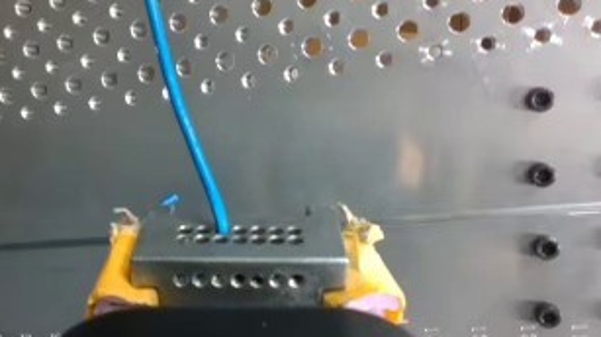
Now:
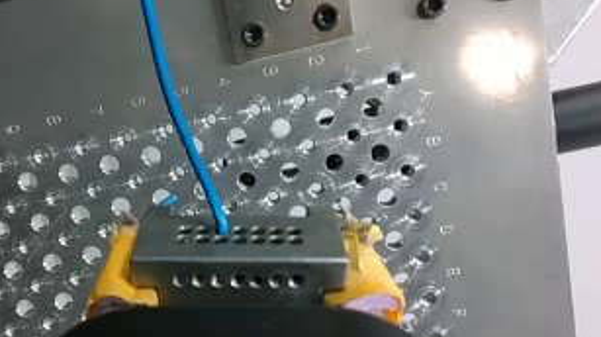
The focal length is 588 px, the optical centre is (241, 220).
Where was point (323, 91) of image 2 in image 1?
out of view
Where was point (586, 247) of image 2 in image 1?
out of view
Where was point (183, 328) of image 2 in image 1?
on the gripper
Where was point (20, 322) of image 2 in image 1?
out of view
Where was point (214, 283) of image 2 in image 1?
moved
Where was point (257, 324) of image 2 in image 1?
on the gripper
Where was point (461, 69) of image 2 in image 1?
out of view
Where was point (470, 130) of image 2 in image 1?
out of view
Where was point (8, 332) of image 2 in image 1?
out of view
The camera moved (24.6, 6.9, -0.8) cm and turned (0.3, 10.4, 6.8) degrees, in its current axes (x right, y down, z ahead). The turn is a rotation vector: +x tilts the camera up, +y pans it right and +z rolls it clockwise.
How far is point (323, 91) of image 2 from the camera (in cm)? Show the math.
In image 1: out of view, so can't triangulate
Depth by eye ≈ 26.7 cm
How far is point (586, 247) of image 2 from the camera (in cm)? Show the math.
In image 1: out of view, so can't triangulate
Depth by eye ≈ 30.0 cm
